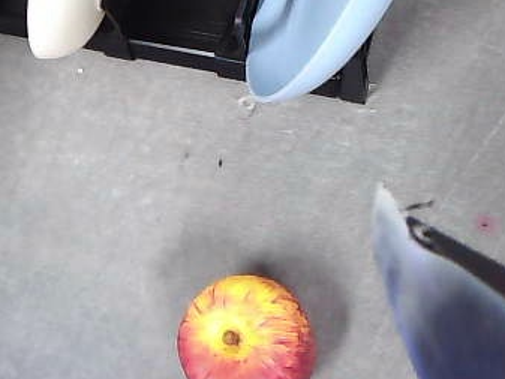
(1) What is the distance between the camera and the apple @ (246, 345)? Give it in centimeters.
Solution: 34.5 cm
(2) In the camera on the hand, the apple @ (246, 345) is how much up or down from the gripper center line? Give it in centimeters.
Solution: Down by 17.4 cm
(3) what's the side-to-side gap from the fingers to the apple @ (246, 345)
Give it in centimeters.
Solution: Right by 4.7 cm
